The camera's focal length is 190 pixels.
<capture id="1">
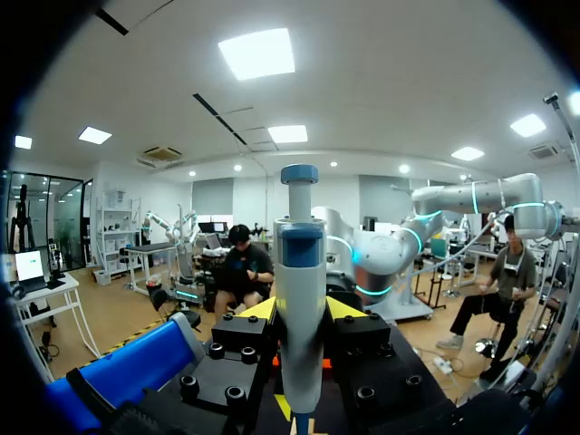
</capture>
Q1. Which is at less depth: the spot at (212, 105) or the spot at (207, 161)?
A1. The spot at (212, 105)

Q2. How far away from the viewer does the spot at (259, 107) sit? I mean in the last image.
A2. 7 feet

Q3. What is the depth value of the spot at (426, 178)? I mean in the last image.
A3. 16 feet

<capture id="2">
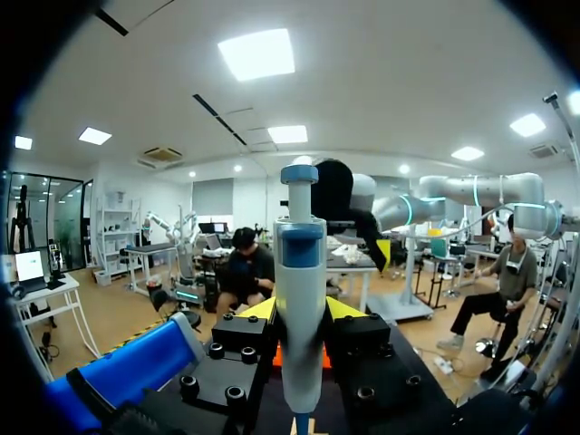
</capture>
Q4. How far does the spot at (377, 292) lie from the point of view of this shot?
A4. 10 feet

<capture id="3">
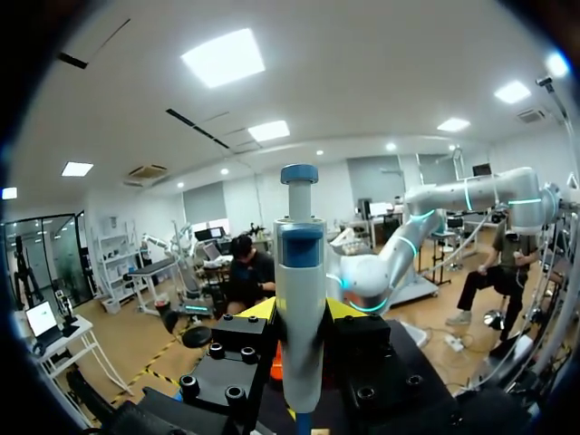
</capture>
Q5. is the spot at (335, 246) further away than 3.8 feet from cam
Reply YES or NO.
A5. YES

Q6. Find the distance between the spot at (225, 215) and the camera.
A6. 18 feet

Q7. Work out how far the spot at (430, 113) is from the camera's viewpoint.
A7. 8 feet

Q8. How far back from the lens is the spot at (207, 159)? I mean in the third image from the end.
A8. 12 feet

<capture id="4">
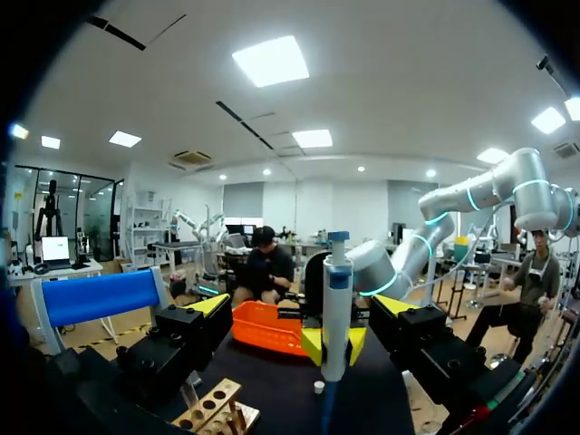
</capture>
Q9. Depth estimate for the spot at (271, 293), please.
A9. 5 feet

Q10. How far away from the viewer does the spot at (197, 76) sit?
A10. 4 feet

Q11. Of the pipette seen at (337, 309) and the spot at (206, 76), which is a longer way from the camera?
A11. The spot at (206, 76)

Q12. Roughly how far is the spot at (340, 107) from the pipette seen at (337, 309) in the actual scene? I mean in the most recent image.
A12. 8 feet

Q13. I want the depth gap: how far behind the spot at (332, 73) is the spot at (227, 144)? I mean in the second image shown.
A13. 6 feet

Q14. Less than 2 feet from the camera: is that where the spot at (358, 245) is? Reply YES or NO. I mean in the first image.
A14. YES

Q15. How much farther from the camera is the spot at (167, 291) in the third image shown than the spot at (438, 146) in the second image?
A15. 2 feet

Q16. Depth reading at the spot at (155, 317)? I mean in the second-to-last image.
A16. 7 feet

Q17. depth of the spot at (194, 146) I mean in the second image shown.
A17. 10 feet

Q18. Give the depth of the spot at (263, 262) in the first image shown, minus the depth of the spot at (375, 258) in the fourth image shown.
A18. 5 feet

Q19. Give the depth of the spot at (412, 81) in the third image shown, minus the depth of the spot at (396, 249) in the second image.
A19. -7 feet

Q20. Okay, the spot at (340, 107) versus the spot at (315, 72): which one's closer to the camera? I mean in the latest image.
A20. The spot at (315, 72)

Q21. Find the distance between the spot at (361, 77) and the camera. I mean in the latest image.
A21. 5 feet

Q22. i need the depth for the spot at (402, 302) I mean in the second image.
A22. 7 feet

